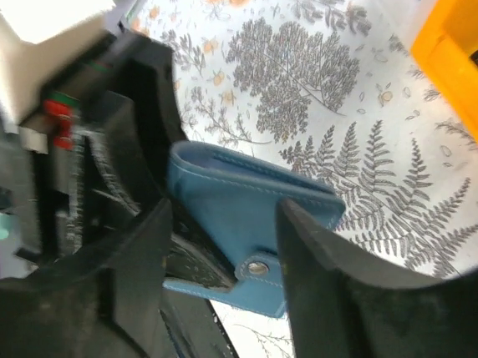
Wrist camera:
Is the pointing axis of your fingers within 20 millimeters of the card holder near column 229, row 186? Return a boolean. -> True
